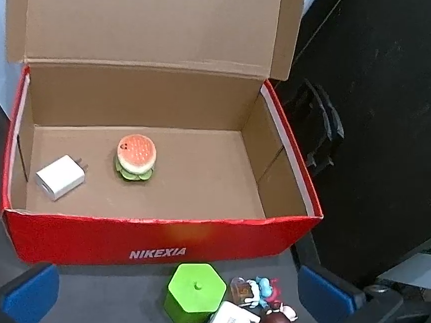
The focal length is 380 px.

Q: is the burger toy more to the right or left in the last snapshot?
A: left
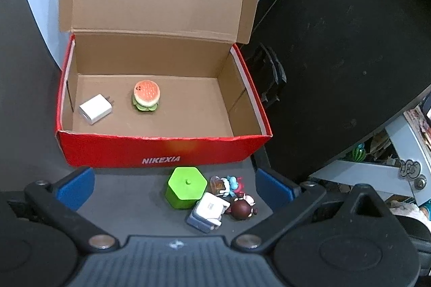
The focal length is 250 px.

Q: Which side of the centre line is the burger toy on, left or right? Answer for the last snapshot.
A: left
